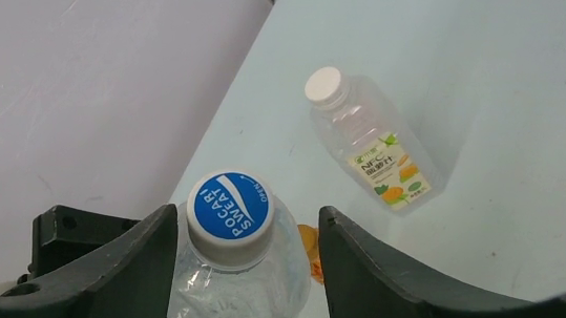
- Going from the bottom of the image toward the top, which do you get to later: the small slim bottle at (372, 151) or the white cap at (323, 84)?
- The white cap
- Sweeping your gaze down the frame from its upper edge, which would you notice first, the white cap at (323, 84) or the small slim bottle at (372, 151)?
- The white cap
